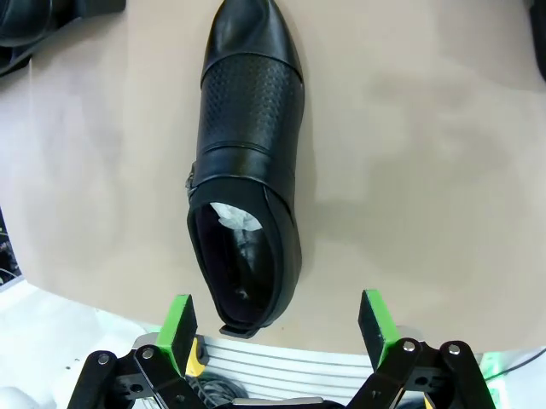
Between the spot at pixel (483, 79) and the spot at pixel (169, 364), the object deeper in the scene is the spot at pixel (483, 79).
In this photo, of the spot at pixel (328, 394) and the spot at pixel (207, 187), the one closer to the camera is the spot at pixel (207, 187).
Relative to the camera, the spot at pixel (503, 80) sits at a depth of 18.6 centimeters.
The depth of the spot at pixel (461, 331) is 26.0 centimeters.
